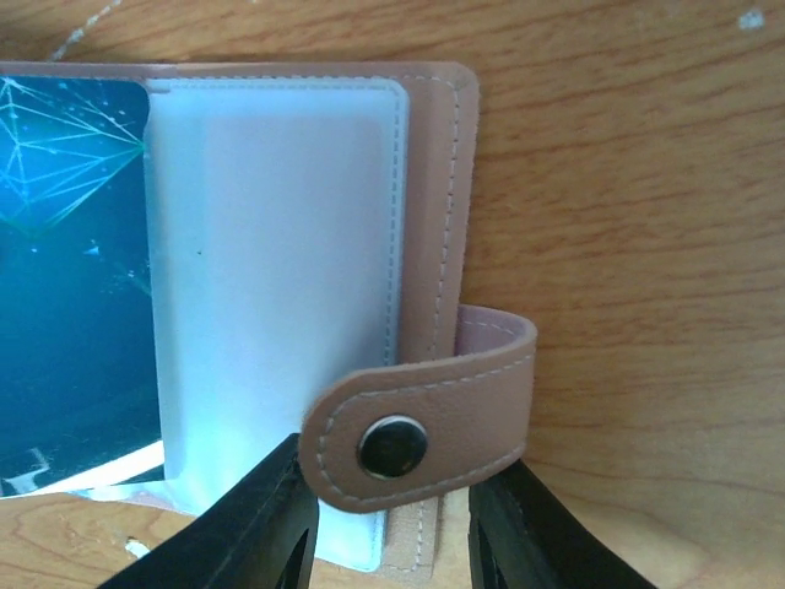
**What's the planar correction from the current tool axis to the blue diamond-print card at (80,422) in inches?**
2.6 in to the left and 0.1 in up.

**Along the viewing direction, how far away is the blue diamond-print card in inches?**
3.9 in.

